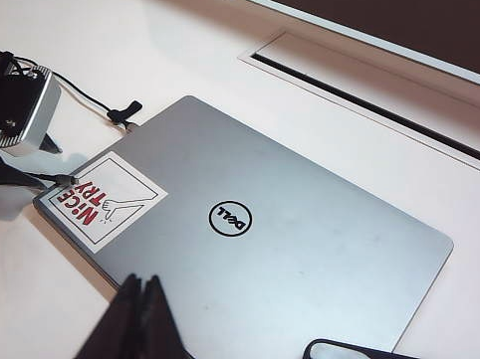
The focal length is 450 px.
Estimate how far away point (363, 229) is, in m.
0.412
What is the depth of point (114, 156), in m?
0.490
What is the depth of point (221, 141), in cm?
50.3
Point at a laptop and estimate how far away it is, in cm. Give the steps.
Position in the image: (261, 229)
Edge pixels: (82, 165), (400, 339)
Size in pixels = √((400 - 82)² + (339 - 165)²) = 362 px
True size ≈ 32.5 cm
Distance from the camera = focal length · true size / size in pixels = 450 · 32.5 / 362 = 40.4 cm
